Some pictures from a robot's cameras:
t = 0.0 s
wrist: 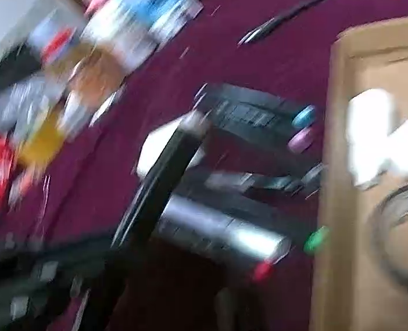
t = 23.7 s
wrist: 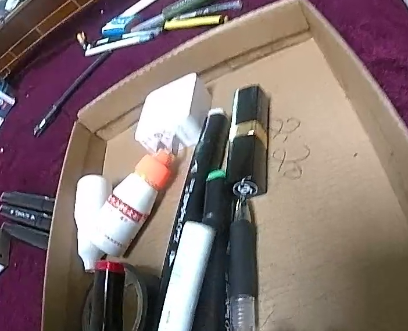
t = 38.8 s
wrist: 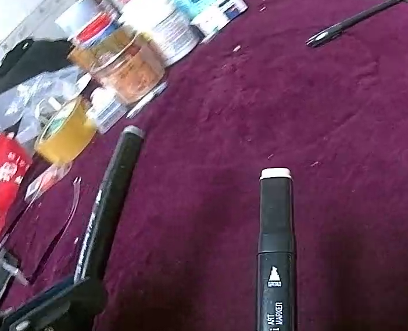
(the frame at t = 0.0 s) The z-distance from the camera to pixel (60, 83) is twenty inches.
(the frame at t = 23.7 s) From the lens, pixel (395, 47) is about nine inches away.
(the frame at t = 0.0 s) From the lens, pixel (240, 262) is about eight inches away.
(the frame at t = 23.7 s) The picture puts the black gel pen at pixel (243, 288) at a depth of six inches.
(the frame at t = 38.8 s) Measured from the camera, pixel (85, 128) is twenty-one inches away.
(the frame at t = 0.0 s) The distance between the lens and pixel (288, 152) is ten inches.
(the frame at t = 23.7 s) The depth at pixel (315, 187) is seven inches.
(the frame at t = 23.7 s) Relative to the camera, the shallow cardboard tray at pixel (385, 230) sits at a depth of six inches.
